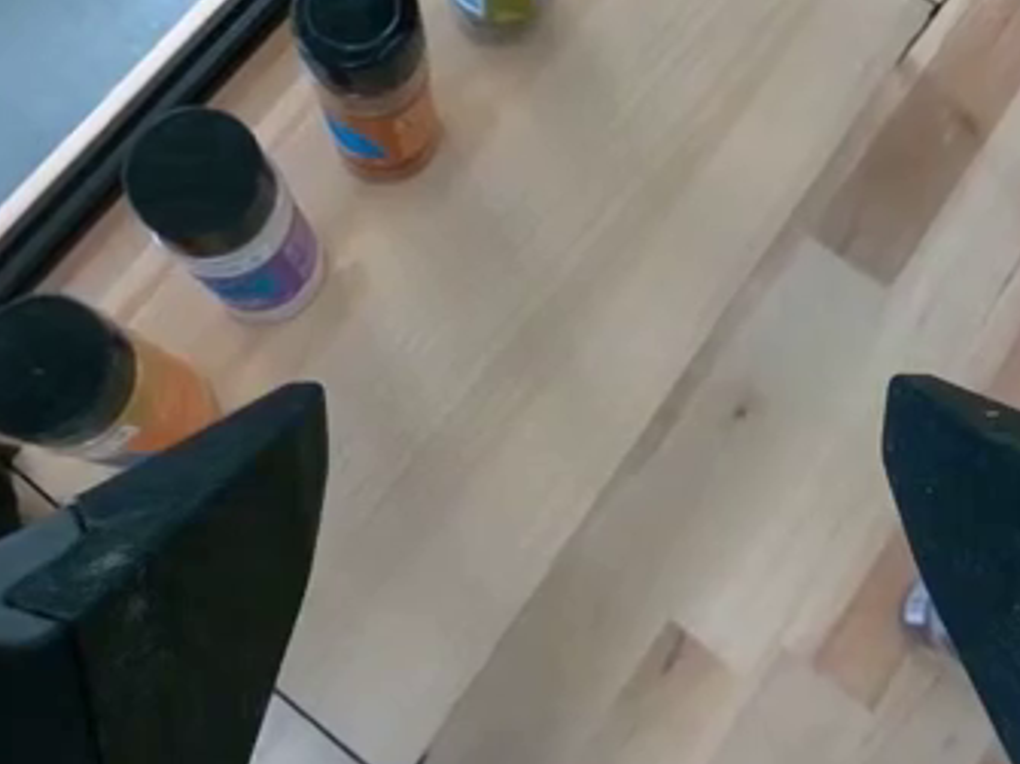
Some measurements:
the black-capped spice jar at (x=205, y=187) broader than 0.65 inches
yes
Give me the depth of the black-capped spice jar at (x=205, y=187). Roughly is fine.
12 inches
